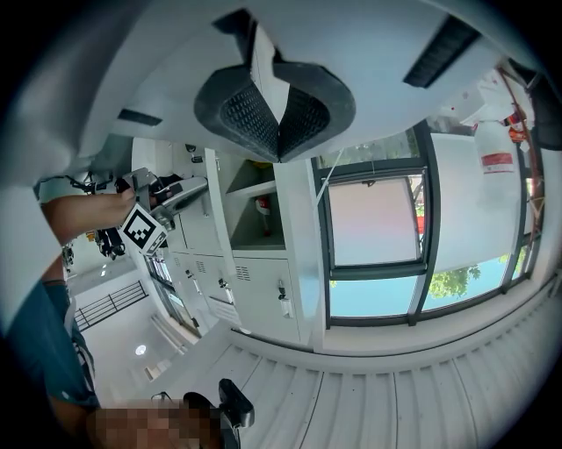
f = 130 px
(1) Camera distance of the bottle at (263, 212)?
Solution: 75.2 centimeters
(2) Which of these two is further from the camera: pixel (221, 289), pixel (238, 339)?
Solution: pixel (238, 339)
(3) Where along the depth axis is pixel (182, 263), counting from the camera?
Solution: 73.4 centimeters
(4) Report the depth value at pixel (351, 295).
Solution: 115.5 centimeters
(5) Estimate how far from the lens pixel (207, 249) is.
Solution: 58.1 centimeters
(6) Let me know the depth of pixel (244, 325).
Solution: 61.6 centimeters
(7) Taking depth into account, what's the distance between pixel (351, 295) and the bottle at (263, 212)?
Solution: 119.3 centimeters
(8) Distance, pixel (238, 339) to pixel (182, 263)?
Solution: 138.4 centimeters
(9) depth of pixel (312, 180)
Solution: 94.5 centimeters
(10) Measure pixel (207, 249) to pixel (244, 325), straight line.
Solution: 46.5 centimeters
